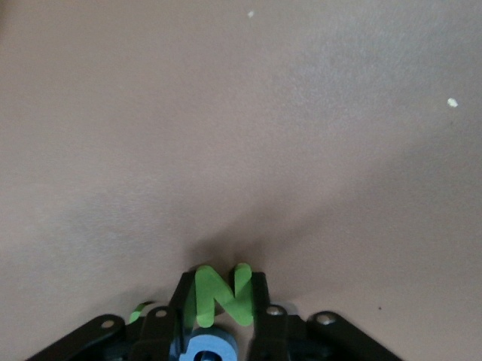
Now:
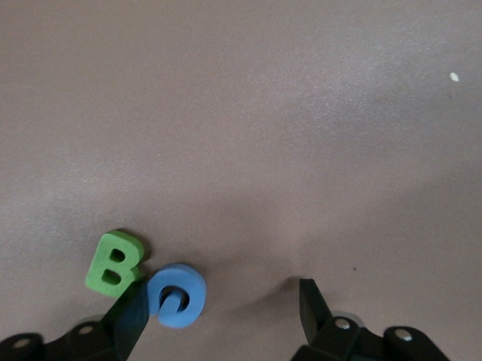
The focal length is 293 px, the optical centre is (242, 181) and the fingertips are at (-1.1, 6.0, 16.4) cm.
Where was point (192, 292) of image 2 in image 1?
[224, 355]
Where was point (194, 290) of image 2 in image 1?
[226, 354]
